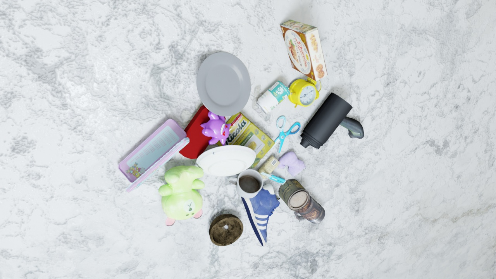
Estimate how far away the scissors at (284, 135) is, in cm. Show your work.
Edges: (280, 116), (280, 152)
Real size across the line of sight ≈ 12.3 cm
Size in pixels = 152 - 116 = 36 px
Focal length ≈ 360 px
Distance = focal length × real size / size in pixels = 360 × 12.3 / 36 = 123.0 cm
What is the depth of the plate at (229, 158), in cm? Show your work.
Edges: (196, 159), (255, 159)
Real size across the line of sight ≈ 17.8 cm
Size in pixels = 255 - 196 = 59 px
Distance = focal length × real size / size in pixels = 360 × 17.8 / 59 = 108.6 cm
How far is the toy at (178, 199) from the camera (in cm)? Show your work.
Edges: (173, 167), (173, 224)
Real size across the line of sight ≈ 17.5 cm
Size in pixels = 224 - 167 = 57 px
Distance = focal length × real size / size in pixels = 360 × 17.5 / 57 = 110.5 cm
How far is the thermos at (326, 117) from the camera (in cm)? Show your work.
Edges: (342, 98), (305, 147)
Real size across the line of sight ≈ 20.6 cm
Size in pixels = √((342 - 305)² + (147 - 98)²) = 61 px
Distance = focal length × real size / size in pixels = 360 × 20.6 / 61 = 121.6 cm
